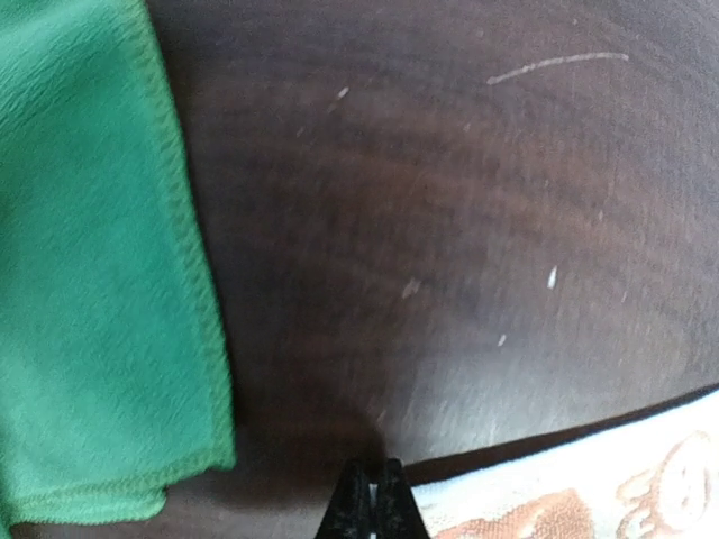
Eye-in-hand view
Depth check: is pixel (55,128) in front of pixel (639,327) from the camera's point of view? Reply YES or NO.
YES
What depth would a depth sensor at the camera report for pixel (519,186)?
3.5 inches
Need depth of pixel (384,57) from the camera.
3.2 inches
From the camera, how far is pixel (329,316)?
3.5 inches
